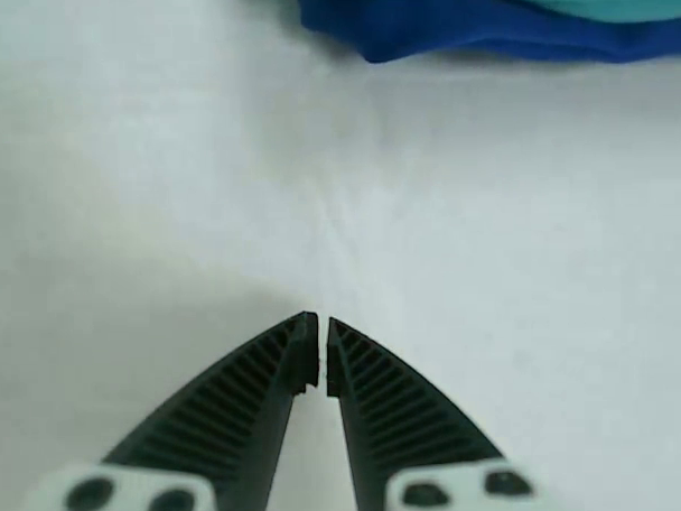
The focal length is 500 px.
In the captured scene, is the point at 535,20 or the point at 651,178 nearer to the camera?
the point at 535,20

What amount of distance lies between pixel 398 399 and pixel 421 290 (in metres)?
0.044

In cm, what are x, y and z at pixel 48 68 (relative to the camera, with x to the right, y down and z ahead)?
(-7.6, -4.9, 13.3)

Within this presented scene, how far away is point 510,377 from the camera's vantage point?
0.454 feet

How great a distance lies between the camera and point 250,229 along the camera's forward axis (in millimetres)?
135

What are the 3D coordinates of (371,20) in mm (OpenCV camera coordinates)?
(7, -52, 113)

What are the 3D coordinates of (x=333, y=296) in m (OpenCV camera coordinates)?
(-0.002, 0.011, 0.136)

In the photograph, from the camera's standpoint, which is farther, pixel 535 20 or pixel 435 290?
pixel 435 290

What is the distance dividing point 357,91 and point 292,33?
23mm

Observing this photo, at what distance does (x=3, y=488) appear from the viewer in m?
0.130

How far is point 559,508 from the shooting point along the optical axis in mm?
71

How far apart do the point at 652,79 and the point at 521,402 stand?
98 mm

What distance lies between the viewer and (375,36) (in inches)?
4.52

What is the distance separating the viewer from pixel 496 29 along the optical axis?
0.112 m

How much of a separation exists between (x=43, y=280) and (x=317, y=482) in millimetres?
89

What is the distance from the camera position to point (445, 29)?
111mm

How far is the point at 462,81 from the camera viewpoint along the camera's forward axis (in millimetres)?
139

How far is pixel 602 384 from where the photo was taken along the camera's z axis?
140 millimetres

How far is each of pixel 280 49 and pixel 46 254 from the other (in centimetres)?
8.1

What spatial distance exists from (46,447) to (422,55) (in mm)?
143
